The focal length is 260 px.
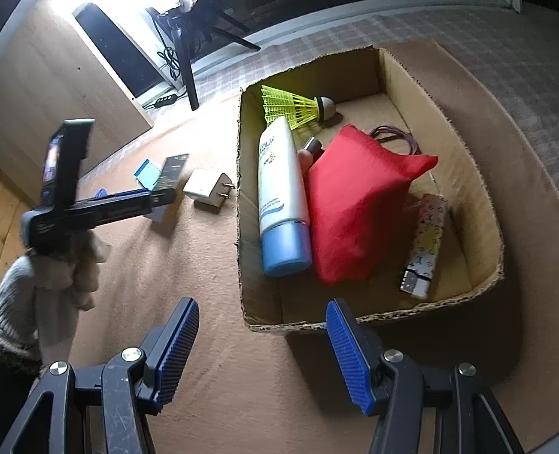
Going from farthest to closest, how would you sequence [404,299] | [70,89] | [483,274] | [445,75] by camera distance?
[70,89], [445,75], [404,299], [483,274]

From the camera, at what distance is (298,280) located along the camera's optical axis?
20.9 cm

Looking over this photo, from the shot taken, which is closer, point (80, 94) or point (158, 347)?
point (158, 347)

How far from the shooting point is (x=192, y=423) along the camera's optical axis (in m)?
0.183

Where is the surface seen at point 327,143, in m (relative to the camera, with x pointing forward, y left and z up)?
(0.257, -0.049, 0.085)

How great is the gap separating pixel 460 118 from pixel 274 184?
216 mm

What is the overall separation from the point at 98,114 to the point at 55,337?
1.427 ft

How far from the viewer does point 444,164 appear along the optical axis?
0.582ft

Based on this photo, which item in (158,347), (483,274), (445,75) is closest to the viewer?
(158,347)

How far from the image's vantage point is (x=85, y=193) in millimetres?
468

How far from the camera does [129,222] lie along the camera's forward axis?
0.343 metres

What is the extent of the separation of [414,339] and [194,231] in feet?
0.787

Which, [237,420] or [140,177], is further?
[140,177]

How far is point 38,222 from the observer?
15.1 cm

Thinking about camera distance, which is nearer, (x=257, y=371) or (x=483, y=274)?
(x=483, y=274)

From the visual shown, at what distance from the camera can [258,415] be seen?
17.2 cm

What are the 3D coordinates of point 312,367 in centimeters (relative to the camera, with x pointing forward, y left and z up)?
(17.7, -2.6, -10.5)

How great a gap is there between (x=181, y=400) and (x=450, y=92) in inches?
17.23

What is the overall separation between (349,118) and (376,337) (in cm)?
24.0

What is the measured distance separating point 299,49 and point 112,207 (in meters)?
0.394

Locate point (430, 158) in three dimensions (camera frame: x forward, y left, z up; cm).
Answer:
(15.3, -10.2, 4.6)

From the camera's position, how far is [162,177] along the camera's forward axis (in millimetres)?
314

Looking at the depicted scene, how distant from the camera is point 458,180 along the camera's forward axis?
16.0 cm
